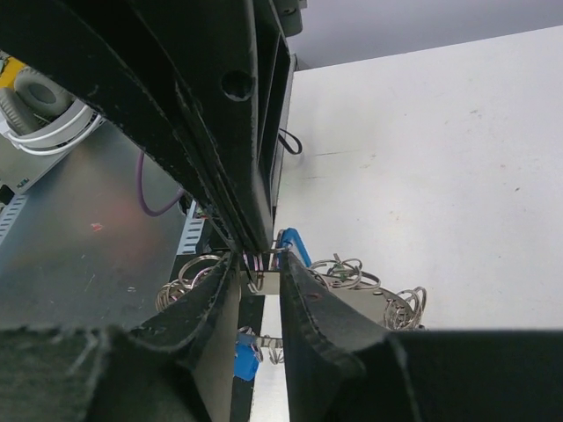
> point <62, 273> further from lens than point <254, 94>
yes
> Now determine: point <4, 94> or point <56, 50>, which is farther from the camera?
Point <4, 94> is farther.
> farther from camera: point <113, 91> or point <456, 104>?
My answer is point <456, 104>.
